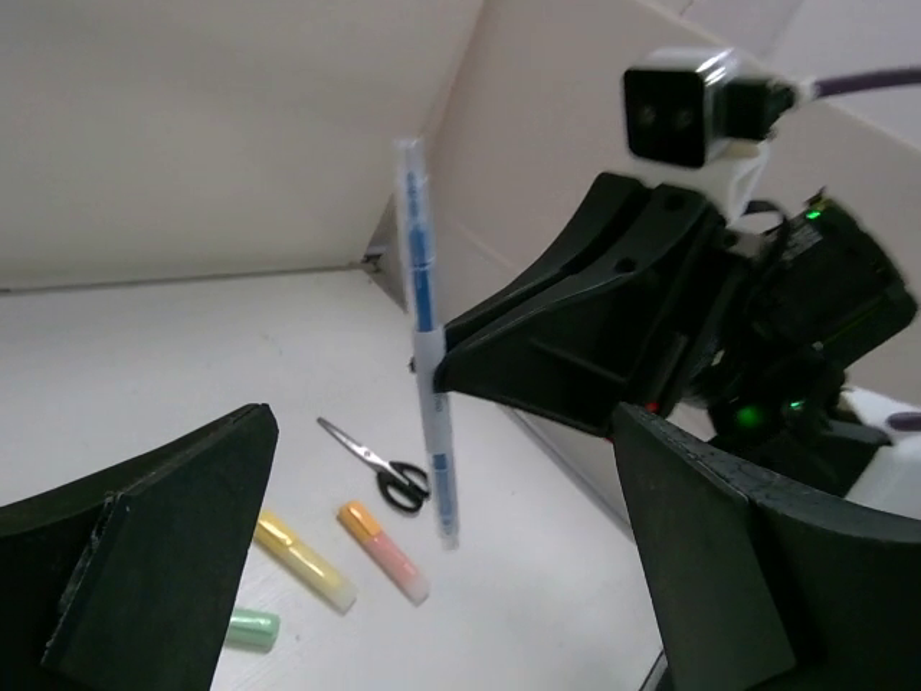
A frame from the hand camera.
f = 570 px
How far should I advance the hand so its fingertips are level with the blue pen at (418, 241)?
1.4 in.

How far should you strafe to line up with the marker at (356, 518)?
4.0 in to the left.

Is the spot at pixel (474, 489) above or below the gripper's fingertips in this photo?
Below.

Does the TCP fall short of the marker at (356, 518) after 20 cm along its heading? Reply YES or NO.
NO.

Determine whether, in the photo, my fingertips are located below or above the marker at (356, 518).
Above.

